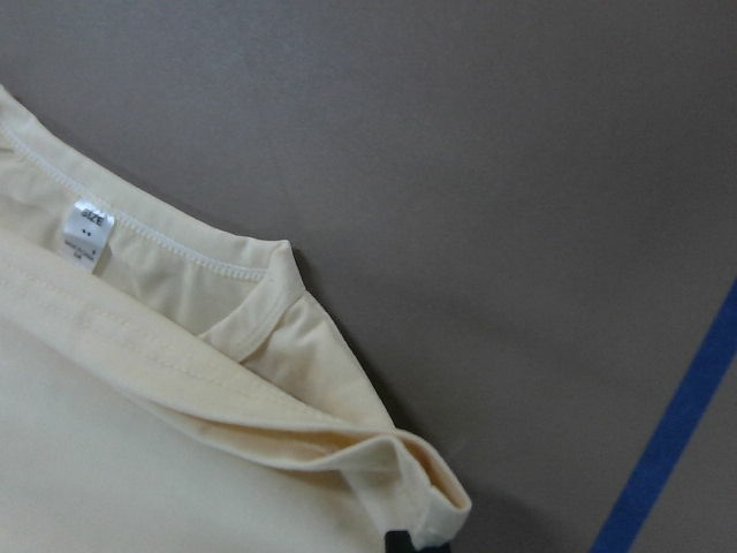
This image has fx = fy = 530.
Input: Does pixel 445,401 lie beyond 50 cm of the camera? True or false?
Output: false
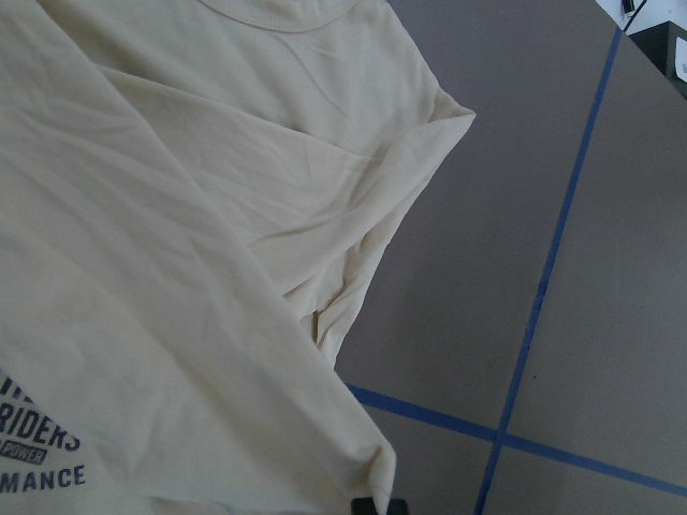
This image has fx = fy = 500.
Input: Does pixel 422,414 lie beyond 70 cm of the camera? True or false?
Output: false
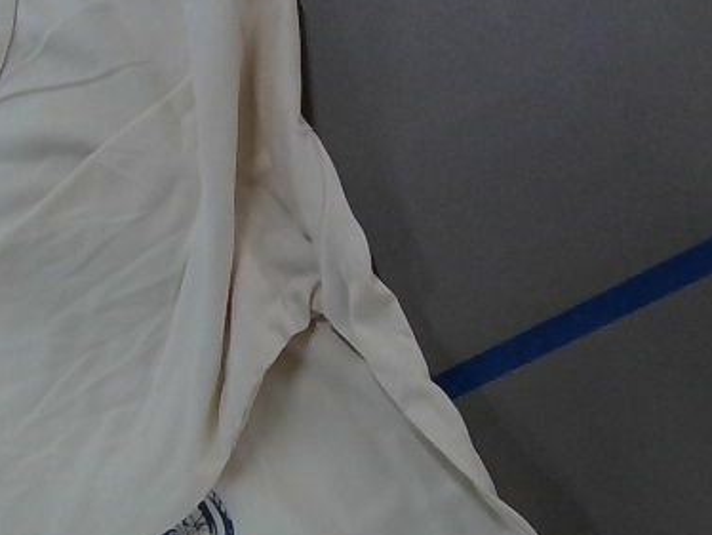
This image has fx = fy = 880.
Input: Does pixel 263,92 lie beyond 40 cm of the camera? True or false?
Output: false
